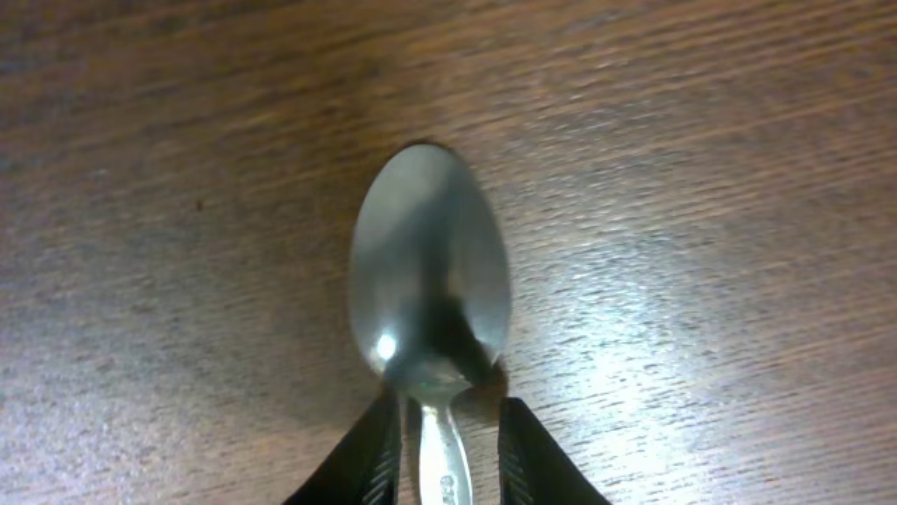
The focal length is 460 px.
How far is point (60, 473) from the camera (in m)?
0.095
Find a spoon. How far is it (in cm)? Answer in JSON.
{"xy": [428, 267], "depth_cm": 8.2}
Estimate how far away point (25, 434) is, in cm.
9.0
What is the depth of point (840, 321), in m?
0.097
